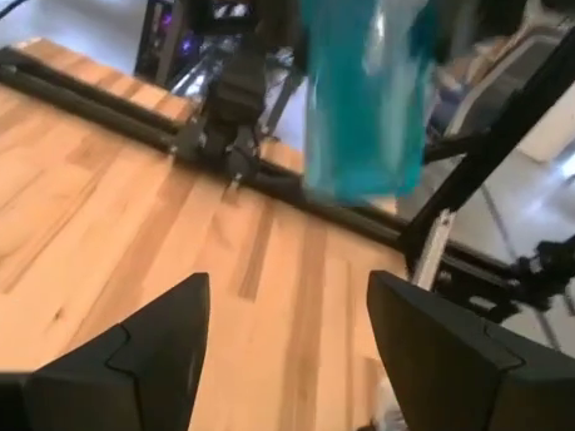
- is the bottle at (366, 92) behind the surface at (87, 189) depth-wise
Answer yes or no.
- no
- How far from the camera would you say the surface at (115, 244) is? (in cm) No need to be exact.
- 47 cm
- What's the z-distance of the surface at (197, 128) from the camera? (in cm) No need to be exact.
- 66 cm
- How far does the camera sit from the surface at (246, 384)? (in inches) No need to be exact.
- 16 in
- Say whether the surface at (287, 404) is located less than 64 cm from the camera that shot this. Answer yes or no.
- yes
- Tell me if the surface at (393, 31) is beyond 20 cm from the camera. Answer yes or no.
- no
